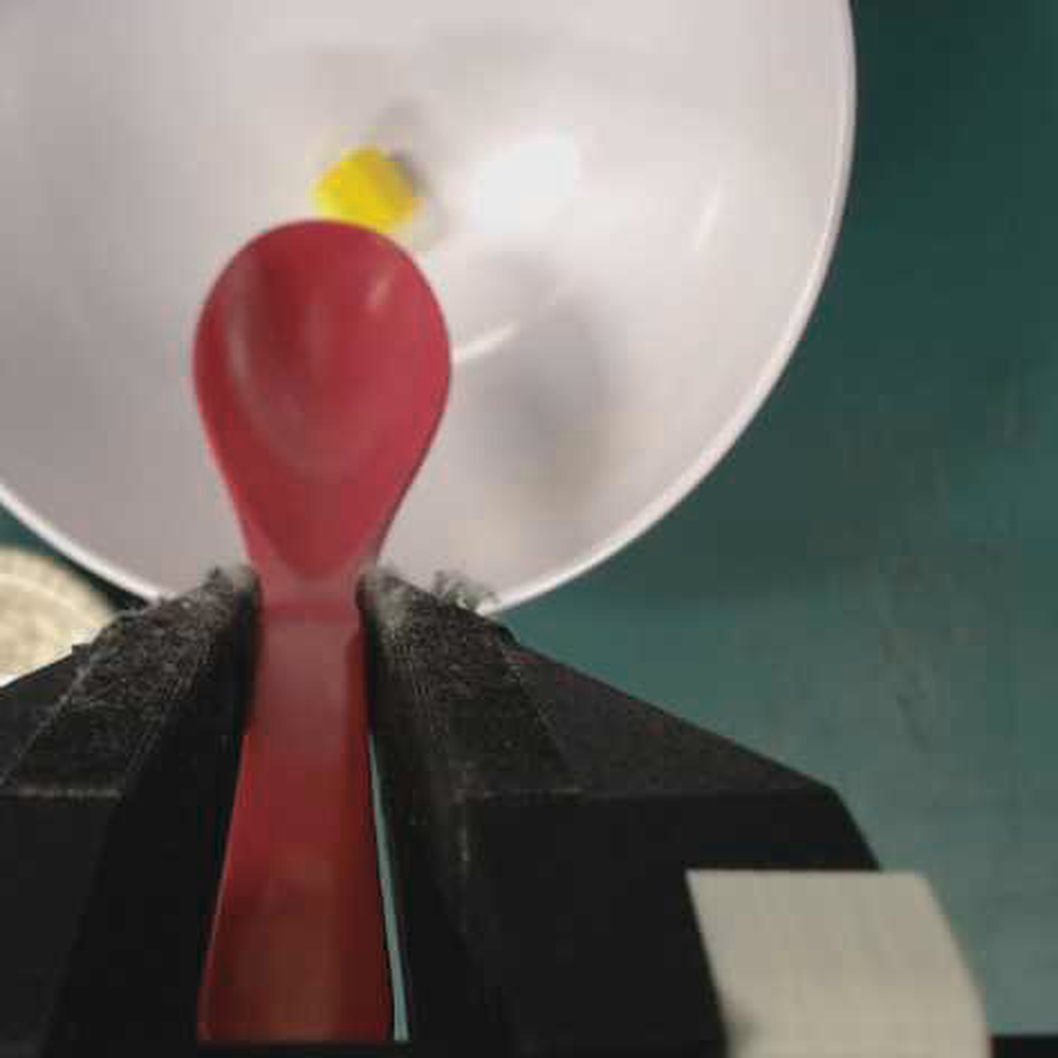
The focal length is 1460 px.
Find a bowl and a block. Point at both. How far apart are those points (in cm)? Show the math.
Bowl: pixel (75, 252), depth ≈ 24.9 cm
Block: pixel (364, 189), depth ≈ 24.1 cm
Offset in the image plane ≈ 5.0 cm
Depth offset = 24.9 − 24.1 = 0.8 cm
Total distance = √(offset in the image plane² + depth offset²) = √(5.0² + 0.8²) = 5.1 cm
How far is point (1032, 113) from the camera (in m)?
0.247
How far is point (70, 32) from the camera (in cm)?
24.5
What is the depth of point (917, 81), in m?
0.250
